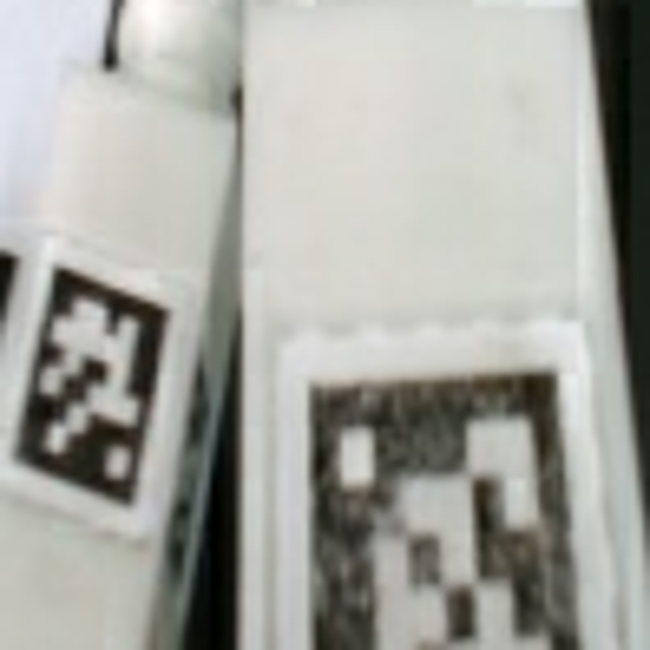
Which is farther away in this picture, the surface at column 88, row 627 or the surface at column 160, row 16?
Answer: The surface at column 160, row 16.
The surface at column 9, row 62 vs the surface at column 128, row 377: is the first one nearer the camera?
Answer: Nope.
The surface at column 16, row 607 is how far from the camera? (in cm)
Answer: 15.5 centimetres.
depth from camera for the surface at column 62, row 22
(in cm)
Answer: 21.2 centimetres.
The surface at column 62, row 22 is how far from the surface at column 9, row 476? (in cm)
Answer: 7.1 centimetres.
